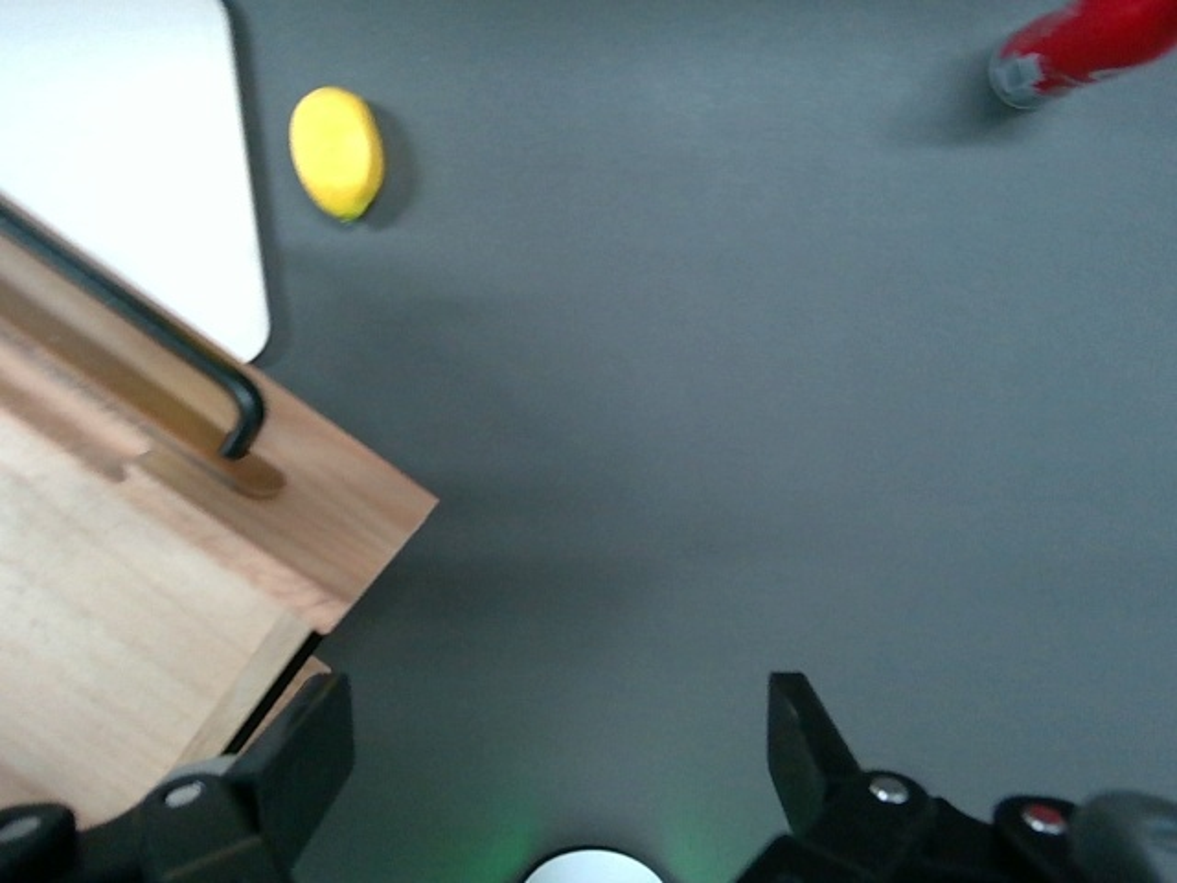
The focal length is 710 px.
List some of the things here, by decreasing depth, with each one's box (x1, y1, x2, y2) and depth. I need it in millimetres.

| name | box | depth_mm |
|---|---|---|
| white board | [0, 0, 269, 361] | 503 |
| yellow lemon | [289, 86, 384, 221] | 468 |
| red can | [989, 0, 1177, 109] | 399 |
| wooden box | [0, 202, 436, 826] | 361 |

